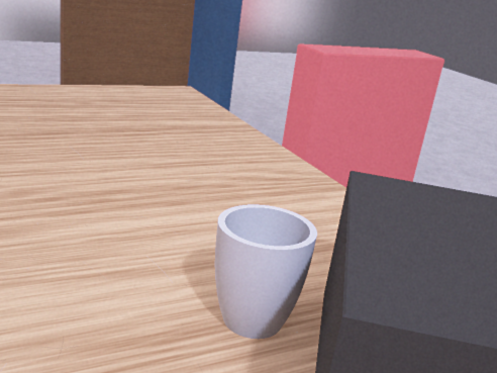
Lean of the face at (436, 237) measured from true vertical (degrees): 90
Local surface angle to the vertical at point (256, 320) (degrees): 15
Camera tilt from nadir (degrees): 68
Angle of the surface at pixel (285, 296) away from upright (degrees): 8
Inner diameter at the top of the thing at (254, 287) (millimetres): 39
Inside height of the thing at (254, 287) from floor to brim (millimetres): 50
